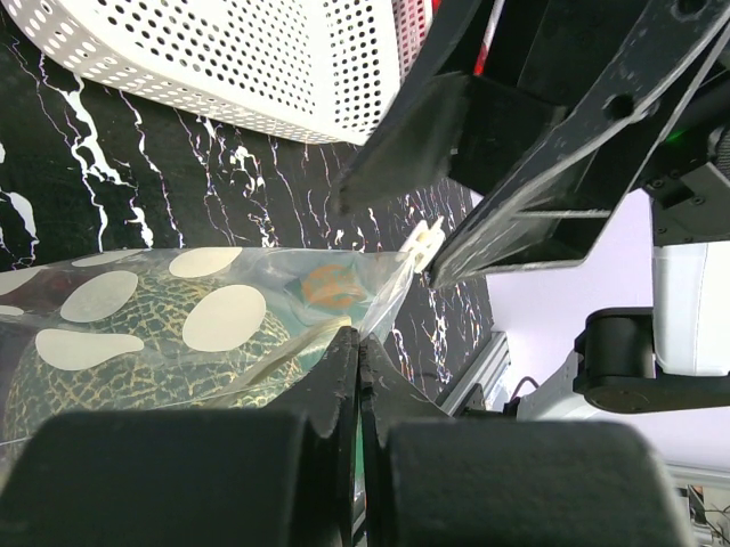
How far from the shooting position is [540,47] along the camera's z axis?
167 mm

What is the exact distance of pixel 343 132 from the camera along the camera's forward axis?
0.387m

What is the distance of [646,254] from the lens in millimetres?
791

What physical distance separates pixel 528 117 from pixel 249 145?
292mm

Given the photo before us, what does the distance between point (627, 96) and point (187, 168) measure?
312 millimetres

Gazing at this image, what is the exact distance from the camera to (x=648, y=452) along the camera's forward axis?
0.116ft

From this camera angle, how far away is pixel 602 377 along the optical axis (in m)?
0.426

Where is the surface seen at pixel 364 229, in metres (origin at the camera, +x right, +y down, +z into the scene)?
(-0.003, -0.060, 0.557)

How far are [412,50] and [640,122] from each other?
45.2 cm

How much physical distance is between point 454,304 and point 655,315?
0.430 metres

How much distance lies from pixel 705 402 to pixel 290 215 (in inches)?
16.22

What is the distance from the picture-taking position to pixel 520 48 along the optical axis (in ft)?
0.597

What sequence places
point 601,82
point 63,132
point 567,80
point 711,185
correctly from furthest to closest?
1. point 63,132
2. point 711,185
3. point 567,80
4. point 601,82

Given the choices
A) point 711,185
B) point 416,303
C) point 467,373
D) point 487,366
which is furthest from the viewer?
point 487,366

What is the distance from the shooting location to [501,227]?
150 mm

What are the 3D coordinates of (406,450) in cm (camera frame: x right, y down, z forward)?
(0.3, 1.4, 3.7)

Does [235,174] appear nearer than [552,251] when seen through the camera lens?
No

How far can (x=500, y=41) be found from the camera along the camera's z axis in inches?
7.23

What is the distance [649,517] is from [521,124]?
176mm

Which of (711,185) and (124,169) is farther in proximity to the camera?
(124,169)

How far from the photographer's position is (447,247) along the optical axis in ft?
0.468

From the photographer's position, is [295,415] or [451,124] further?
[451,124]

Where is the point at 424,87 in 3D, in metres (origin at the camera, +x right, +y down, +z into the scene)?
(0.022, -0.072, 0.168)
